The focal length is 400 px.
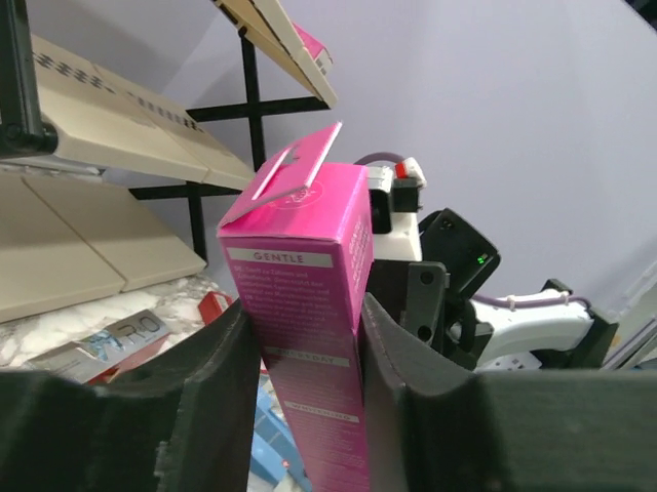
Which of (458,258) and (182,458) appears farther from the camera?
(458,258)

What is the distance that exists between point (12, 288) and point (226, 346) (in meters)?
0.463

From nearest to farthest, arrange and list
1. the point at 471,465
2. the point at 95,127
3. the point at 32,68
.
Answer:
the point at 471,465
the point at 32,68
the point at 95,127

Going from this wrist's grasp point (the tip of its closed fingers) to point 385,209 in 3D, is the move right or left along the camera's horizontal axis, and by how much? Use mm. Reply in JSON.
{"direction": "right", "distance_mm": 40}

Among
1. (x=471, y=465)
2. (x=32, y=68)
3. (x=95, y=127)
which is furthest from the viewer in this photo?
(x=95, y=127)

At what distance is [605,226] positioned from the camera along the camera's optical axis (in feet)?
2.584

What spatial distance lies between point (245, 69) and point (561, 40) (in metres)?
0.601

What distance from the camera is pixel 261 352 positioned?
0.349 feet

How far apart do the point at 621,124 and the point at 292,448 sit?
824 millimetres

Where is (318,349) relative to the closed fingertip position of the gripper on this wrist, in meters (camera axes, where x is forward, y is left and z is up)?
(-0.031, -0.003, -0.010)

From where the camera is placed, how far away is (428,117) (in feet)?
2.647

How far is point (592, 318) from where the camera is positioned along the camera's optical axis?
0.463m

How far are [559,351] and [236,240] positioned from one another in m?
0.502

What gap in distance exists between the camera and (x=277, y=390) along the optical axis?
138mm

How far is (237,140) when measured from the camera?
0.850 meters

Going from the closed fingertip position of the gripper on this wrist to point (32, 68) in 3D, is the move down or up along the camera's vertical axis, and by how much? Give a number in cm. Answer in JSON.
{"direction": "up", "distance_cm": 15.6}

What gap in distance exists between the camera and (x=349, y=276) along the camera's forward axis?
0.102m

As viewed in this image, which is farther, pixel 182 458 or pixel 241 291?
pixel 241 291

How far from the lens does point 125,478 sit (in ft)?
0.150

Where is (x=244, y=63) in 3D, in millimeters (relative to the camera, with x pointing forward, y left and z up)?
(767, 166, 361)

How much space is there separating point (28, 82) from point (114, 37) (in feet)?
1.603

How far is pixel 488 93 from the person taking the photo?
784 mm

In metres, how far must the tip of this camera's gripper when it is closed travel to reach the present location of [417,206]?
0.135

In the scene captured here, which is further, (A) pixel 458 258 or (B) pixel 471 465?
(A) pixel 458 258

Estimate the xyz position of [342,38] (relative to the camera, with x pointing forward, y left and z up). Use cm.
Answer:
(81.2, -2.2, 43.3)

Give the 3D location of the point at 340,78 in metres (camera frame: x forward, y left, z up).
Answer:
(0.823, -0.018, 0.355)

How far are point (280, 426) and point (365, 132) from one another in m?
0.578
